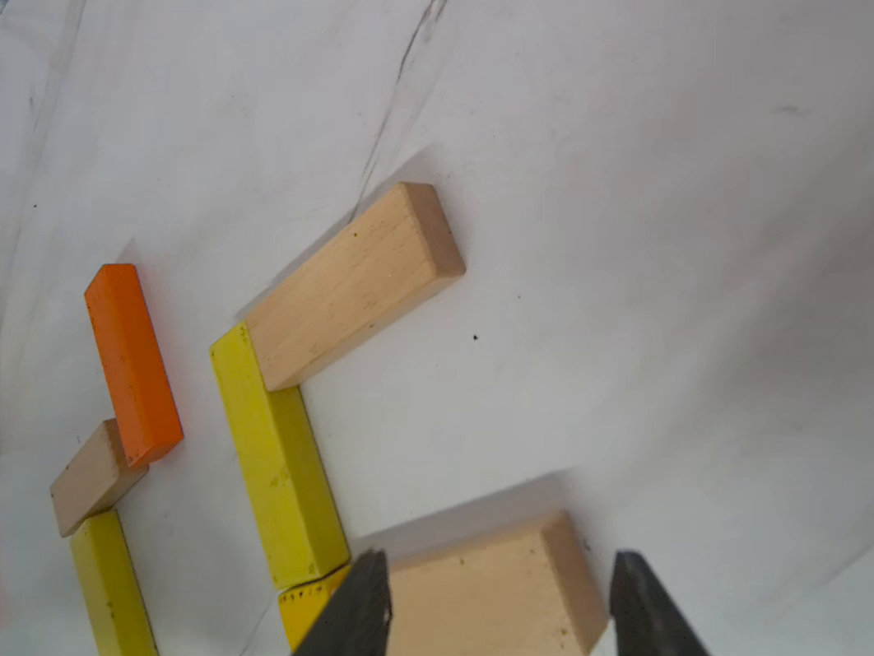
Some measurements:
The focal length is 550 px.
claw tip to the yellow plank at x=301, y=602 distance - 12 centimeters.
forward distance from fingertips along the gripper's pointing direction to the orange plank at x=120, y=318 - 16 centimeters.
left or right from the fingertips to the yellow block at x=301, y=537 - Left.
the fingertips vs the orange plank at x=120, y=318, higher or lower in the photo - Lower.
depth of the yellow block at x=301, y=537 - 19 centimeters.
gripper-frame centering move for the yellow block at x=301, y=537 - Left: 7 centimeters, down: 7 centimeters.
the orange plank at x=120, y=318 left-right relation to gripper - Left.
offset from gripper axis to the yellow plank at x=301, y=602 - Left: 7 centimeters, down: 9 centimeters.
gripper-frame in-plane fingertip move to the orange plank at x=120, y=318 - Left: 18 centimeters, down: 4 centimeters.
